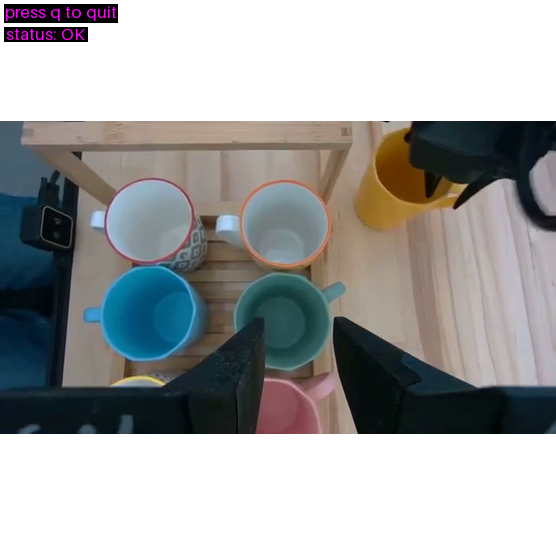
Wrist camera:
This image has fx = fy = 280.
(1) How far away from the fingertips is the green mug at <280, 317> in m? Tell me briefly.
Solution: 0.242m.
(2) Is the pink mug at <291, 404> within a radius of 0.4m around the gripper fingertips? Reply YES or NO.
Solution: YES.
